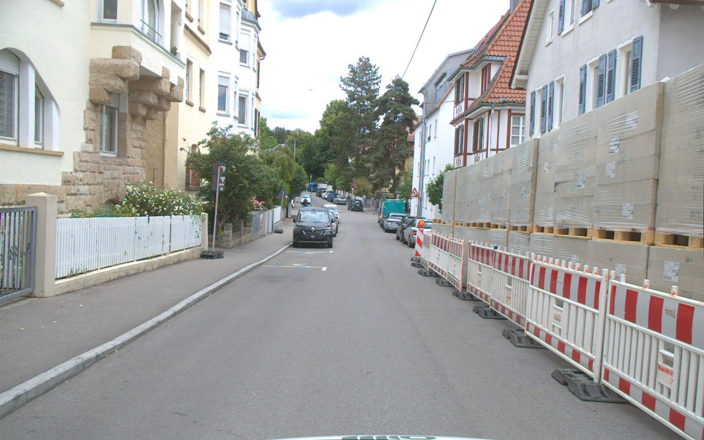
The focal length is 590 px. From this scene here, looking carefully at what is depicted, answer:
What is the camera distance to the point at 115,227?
11.6 metres

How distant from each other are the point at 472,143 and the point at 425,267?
17358 millimetres

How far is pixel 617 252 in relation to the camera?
5.75m

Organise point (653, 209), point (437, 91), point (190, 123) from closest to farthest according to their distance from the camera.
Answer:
point (653, 209)
point (190, 123)
point (437, 91)

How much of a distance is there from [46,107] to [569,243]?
1126cm

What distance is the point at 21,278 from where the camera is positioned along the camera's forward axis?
8871 millimetres

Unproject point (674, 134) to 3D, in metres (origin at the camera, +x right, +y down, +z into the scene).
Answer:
(2.63, -0.65, 4.92)

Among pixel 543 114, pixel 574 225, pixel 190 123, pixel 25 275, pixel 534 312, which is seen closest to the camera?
pixel 574 225

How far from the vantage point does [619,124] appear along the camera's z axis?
5.89 metres

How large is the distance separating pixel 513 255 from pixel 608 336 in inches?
129

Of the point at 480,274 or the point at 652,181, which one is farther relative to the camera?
the point at 480,274

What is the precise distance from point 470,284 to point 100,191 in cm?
973

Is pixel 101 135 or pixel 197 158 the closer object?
pixel 101 135

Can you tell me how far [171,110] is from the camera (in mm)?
22042

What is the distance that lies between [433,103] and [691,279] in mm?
49587

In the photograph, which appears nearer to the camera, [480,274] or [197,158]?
[480,274]

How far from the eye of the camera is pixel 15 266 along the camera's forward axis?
28.8 ft

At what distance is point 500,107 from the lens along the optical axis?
97.9 ft

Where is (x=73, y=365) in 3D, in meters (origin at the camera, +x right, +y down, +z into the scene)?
(-2.69, 1.34, 5.61)

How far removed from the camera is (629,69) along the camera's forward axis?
15.6 m

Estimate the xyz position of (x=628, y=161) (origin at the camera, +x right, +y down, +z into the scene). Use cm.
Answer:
(258, -49, 563)

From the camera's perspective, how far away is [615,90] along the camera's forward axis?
51.4ft

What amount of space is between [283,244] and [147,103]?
36.5ft
